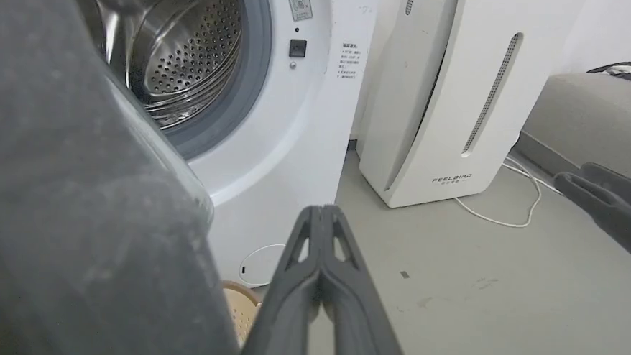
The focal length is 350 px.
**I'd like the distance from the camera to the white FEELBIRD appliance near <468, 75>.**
approx. 77.0 cm

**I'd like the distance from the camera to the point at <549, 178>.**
approx. 122.3 cm

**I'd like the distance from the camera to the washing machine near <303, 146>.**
approx. 52.1 cm

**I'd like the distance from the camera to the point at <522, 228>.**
approx. 99.3 cm

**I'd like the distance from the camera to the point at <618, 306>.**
approx. 79.5 cm

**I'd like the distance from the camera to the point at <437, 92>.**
approx. 77.8 cm

